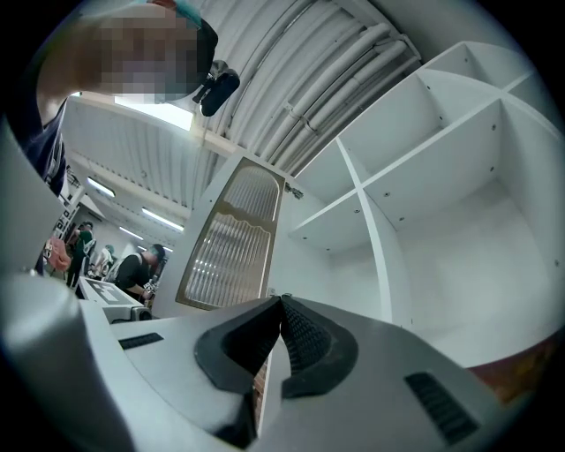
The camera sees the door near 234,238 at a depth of 36.2cm.
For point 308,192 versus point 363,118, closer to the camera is point 363,118.
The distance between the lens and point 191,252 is 28.4cm.
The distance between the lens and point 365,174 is 39.3cm.
